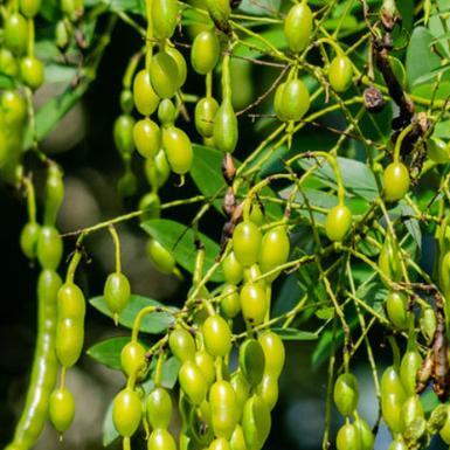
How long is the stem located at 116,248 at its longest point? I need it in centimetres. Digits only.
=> 1.4
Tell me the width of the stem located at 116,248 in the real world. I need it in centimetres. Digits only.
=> 0.1
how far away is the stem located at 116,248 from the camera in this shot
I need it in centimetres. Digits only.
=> 57.7
